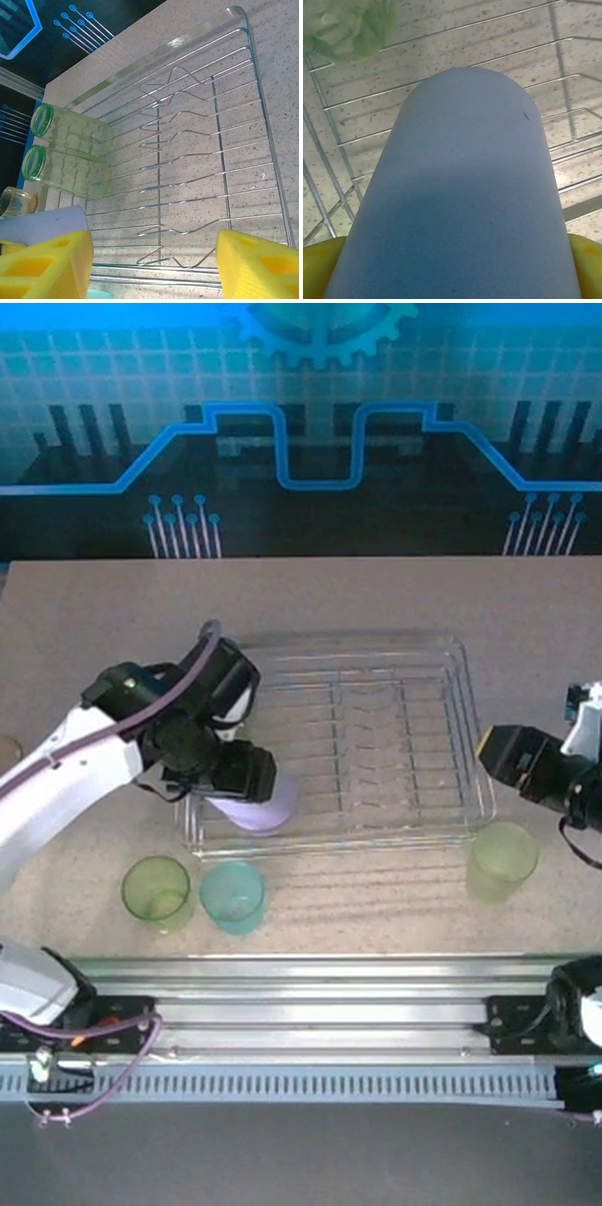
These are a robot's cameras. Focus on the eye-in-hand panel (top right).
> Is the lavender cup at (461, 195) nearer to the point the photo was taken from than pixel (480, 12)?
yes
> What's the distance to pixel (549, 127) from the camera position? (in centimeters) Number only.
27.2
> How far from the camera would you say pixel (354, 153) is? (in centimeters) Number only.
24.6
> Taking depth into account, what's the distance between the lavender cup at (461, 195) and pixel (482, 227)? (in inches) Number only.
0.4
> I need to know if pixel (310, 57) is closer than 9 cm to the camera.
no
